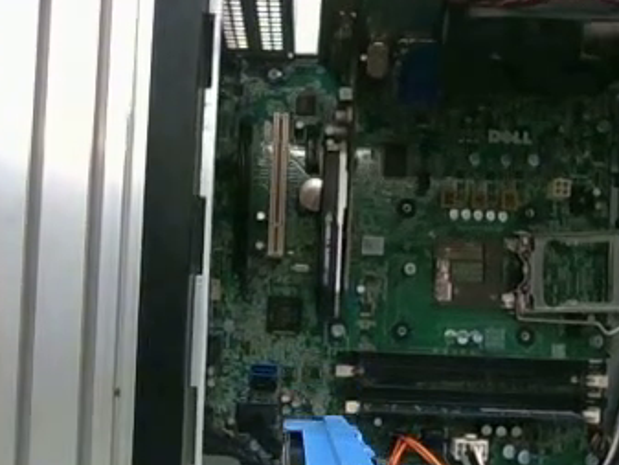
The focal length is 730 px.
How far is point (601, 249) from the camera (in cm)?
43.1
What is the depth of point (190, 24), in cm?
28.8
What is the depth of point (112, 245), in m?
0.463
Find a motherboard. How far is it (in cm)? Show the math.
Position in the image: (421, 265)
Edge pixels: (396, 436), (432, 109)
Span in pixels = sqrt((432 - 396)^2 + (436 - 109)^2) = 329 px
True span ≈ 19.8 cm
Depth = focal length * true span / span in pixels = 730 * 19.8 / 329 = 43.9 cm
